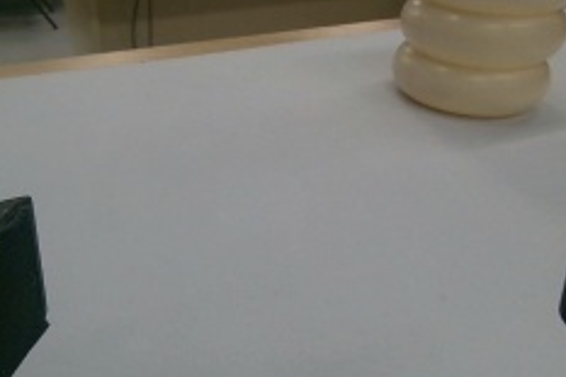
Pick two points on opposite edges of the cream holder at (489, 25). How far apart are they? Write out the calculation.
True size: about 10.0 cm
Edge pixels: (401, 11), (565, 37)
Size in the image = sqrt((565 - 401)^2 + (37 - 11)^2) = 166 px
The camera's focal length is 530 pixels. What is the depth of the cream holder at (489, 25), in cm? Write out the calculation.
Distance from the camera = focal length * true size / size in the image = 530 * 10.0 / 166 = 31.9 cm
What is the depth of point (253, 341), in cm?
17.8
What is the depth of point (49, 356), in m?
0.170
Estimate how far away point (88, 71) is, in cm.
40.2
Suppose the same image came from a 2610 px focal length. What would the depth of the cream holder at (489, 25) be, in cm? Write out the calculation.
Distance from the camera = focal length * true size / size in the image = 2610 * 10.0 / 166 = 157.2 cm
